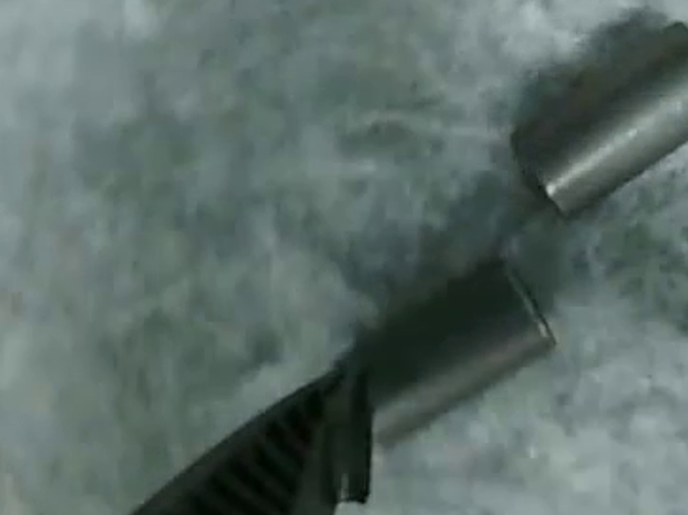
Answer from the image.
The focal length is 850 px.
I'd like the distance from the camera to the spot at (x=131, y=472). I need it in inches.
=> Looks like 6.5 inches.
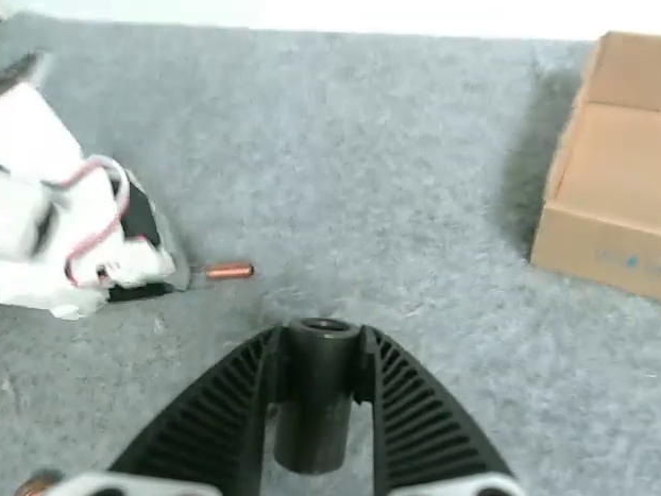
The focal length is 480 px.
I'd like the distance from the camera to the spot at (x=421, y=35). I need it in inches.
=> Looks like 16.8 inches.
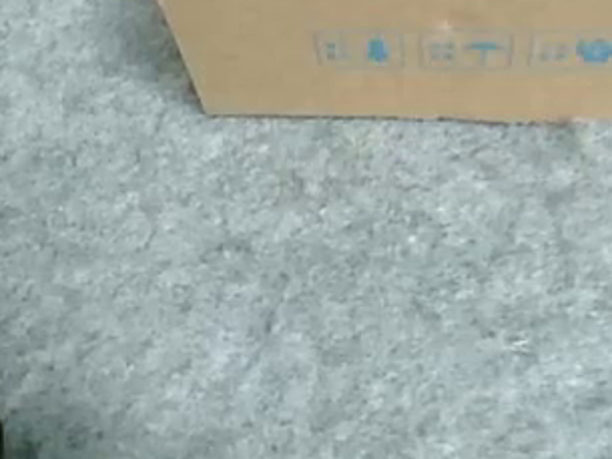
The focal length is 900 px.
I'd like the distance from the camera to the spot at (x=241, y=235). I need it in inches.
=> Looks like 8.4 inches.
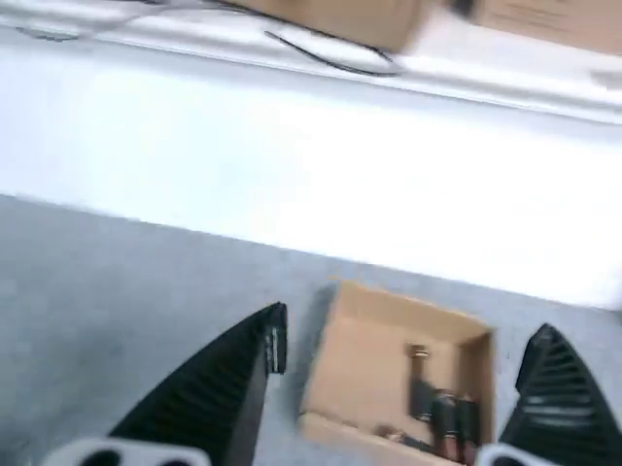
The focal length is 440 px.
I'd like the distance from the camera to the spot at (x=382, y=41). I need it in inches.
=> Looks like 12.5 inches.
